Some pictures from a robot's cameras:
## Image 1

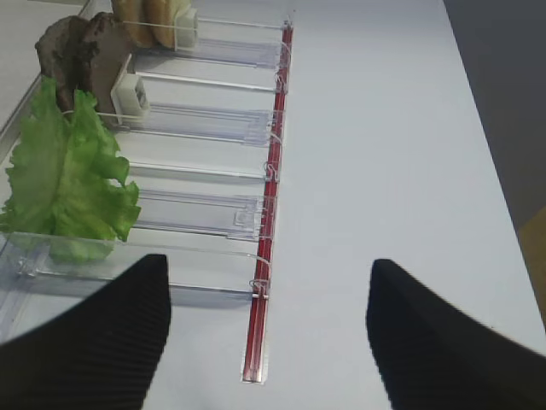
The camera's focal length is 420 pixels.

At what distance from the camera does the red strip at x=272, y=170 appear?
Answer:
36.4 cm
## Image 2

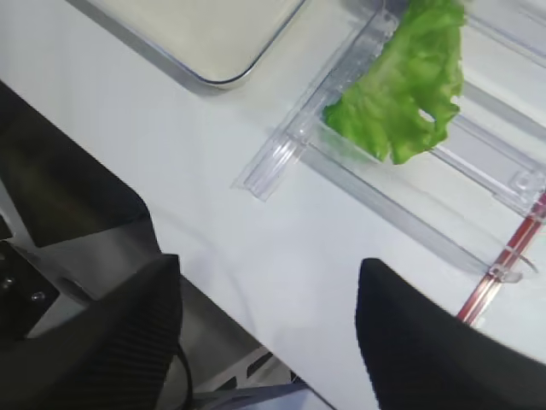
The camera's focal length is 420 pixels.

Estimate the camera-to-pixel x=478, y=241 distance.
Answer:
28.4 cm
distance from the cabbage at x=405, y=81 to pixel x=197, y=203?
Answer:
16.8 cm
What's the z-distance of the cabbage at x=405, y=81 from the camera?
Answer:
23.9 cm
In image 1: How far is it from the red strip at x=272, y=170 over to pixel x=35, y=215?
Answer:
18.2 cm
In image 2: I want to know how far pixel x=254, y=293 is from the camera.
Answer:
29.4 cm
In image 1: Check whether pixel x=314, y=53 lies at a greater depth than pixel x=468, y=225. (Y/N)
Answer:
Y
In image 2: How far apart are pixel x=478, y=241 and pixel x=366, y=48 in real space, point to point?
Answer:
16.3 cm
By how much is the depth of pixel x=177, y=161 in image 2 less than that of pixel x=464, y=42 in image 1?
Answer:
26.7 cm
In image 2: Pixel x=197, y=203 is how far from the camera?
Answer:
31.3 cm
